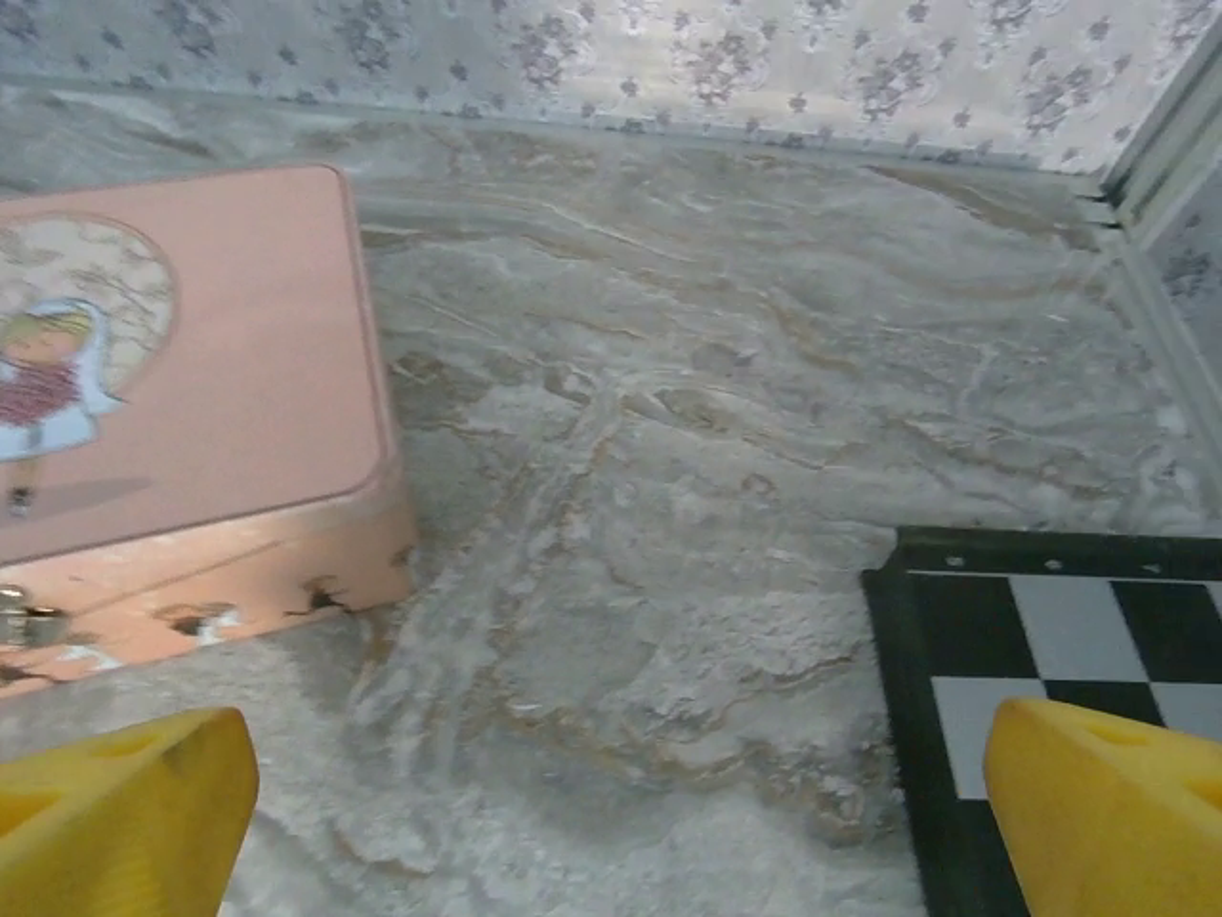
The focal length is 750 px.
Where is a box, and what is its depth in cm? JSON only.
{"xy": [205, 486], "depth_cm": 22.7}
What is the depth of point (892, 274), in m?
0.439
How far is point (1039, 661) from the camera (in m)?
0.265
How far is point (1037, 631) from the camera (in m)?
0.272
